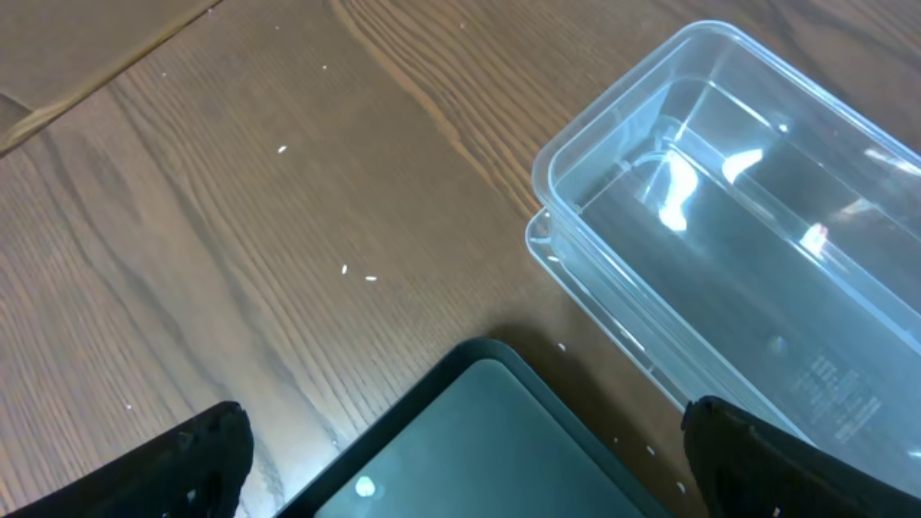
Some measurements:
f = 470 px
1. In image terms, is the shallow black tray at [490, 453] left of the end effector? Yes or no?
no
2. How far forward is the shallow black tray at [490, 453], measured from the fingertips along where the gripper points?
0.136 meters or so.
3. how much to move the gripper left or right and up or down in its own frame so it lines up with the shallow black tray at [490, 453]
Go 0.017 meters to the right and 0.163 meters down.
